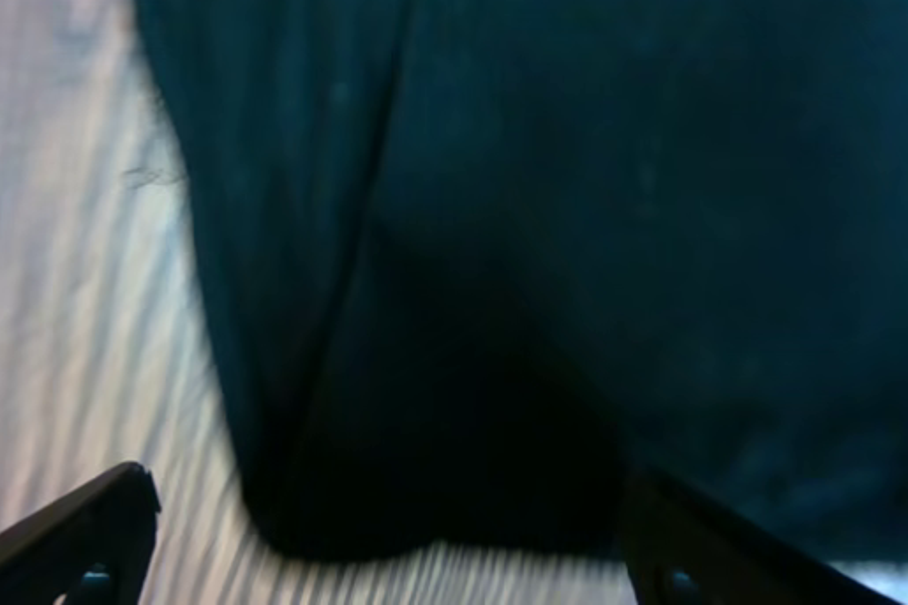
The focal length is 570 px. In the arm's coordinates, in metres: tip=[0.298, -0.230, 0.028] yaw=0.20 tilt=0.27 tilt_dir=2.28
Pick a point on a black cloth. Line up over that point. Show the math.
Black cloth: at (573, 187)
Where the gripper would land: (407, 409)
Error right in the picture ≈ 0.034 m
Error up in the picture ≈ 0.050 m
Picture right, in the arm's axes = (cos(yaw), sin(yaw)) = (cos(0.20), sin(0.20)) = (0.980, 0.199)
Picture up, in the arm's axes = (-sin(yaw), cos(yaw)) = (-0.199, 0.980)
Move = error right × picture right + error up × picture up = 0.034 × (0.980, 0.199) + 0.050 × (-0.199, 0.980) = (0.023, 0.056) m
New position = tip + move = (0.298, -0.230) + (0.023, 0.056) = (0.321, -0.174) m
Length of the move = √(0.023² + 0.056²) = 0.061 m
Already lined up (within 0.02 m)? 0.061 ≥ 0.02, so no
